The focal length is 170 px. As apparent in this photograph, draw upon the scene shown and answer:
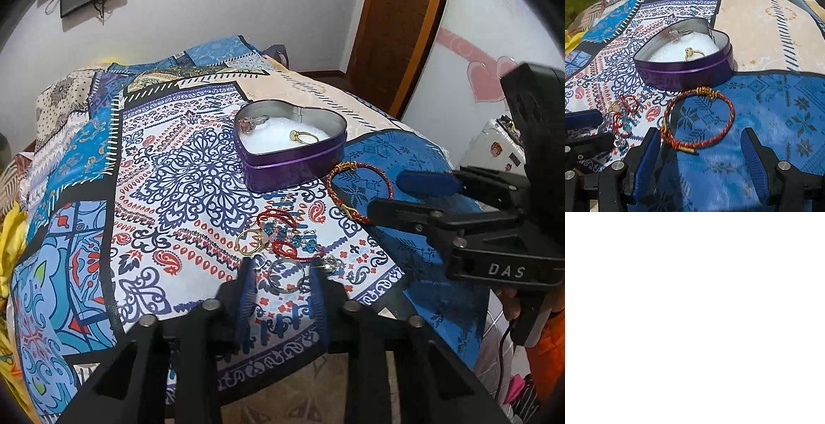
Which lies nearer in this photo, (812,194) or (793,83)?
(812,194)

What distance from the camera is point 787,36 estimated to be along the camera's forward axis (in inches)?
7.35

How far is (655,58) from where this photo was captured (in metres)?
0.178

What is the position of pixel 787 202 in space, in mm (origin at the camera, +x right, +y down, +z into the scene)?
(36, 39, 54)

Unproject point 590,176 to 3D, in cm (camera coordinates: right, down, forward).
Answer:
(-5.3, 3.7, 7.2)

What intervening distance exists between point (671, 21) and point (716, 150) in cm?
23.4

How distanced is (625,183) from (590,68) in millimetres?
209

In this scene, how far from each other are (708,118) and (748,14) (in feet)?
0.621

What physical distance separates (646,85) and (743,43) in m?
0.126

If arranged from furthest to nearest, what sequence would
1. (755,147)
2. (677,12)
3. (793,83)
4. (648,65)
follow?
1. (677,12)
2. (648,65)
3. (793,83)
4. (755,147)

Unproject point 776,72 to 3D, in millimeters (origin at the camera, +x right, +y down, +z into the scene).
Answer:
(79, -31, 152)

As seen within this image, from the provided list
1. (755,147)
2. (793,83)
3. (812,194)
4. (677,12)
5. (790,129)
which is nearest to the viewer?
(812,194)

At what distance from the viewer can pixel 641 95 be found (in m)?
0.179

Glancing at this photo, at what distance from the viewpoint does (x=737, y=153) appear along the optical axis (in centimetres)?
11.8

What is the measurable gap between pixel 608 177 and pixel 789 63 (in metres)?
0.176

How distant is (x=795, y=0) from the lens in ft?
1.259

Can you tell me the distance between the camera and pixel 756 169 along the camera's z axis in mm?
85

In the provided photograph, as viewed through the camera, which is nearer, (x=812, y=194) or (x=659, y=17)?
(x=812, y=194)

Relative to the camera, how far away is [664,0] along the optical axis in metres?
0.297

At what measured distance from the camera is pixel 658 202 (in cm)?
11.1

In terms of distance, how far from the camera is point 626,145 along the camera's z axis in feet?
0.475

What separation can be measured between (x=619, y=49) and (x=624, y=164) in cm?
22.5

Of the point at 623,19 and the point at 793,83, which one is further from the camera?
the point at 623,19
